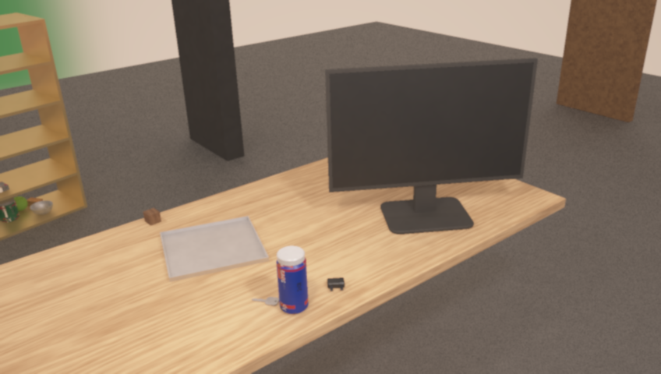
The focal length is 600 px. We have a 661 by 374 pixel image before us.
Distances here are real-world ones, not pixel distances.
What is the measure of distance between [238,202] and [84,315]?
558 millimetres

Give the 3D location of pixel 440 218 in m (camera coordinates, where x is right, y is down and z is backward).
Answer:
(0.286, 0.082, -1.554)

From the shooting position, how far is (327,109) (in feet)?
4.68

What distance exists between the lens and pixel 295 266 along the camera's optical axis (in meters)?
1.18

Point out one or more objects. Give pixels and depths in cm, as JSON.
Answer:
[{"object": "tray", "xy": [211, 248], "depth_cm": 146.5}, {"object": "monitor", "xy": [428, 133], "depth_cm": 148.1}, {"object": "plug", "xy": [336, 283], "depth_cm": 129.9}, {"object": "key", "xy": [268, 301], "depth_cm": 126.5}]

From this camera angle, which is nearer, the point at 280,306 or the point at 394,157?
the point at 280,306

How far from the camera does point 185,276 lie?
1.35 metres

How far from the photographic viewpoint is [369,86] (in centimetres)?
141.2

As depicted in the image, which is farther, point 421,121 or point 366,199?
point 366,199

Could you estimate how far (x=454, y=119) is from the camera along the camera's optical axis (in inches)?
57.97

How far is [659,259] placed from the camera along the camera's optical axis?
8.253 feet

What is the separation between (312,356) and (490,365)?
59.1cm

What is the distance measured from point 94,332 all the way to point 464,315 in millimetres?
1412

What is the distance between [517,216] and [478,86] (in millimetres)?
373

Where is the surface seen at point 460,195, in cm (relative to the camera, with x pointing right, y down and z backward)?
(36.7, 2.3, -169.4)

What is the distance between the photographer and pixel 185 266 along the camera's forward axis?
1393 mm

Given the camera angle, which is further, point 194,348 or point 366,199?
point 366,199

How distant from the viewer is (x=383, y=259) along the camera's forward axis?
1403 mm
